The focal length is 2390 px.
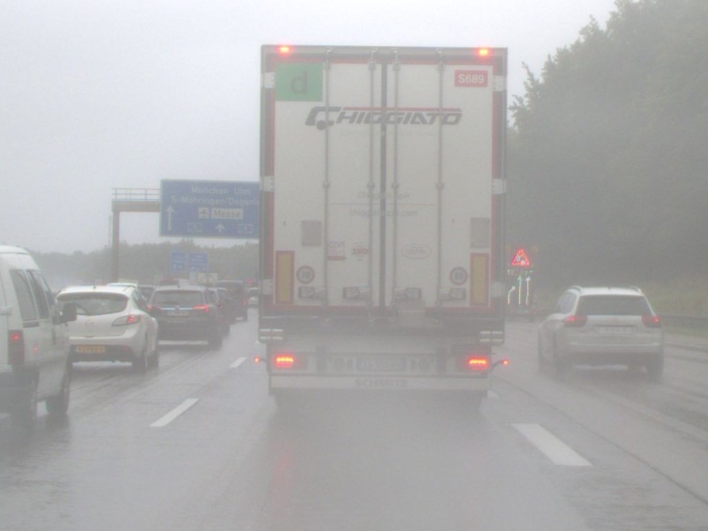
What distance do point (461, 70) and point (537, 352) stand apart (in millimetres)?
3029

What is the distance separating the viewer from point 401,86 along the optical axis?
24.9 meters

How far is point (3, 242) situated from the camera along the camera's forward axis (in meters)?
23.1

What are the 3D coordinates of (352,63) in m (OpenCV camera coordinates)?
(-0.02, -2.10, 24.97)

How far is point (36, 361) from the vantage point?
23.0 meters

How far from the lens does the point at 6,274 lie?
75.8 feet

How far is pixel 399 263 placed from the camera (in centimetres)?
2492

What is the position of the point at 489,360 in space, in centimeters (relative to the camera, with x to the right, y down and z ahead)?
(142, 99, 2496)

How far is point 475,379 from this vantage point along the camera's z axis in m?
24.9

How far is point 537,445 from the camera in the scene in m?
24.8

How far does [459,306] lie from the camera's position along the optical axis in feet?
81.3

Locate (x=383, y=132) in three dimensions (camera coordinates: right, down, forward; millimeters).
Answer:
(310, -1379, 24848)

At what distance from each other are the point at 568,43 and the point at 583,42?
0.17m

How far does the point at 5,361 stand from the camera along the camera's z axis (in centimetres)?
2310
